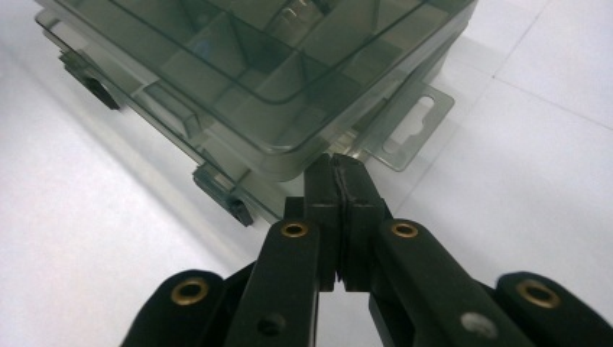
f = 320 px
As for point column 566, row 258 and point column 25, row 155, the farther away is point column 25, row 155.
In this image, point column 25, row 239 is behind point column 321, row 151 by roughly three inches.
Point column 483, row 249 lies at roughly five inches from the camera.
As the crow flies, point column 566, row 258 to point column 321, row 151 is five inches.
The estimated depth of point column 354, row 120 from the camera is four inches.
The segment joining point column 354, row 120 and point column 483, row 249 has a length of three inches.
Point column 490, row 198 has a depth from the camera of six inches.
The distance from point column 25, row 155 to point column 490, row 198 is ten inches.
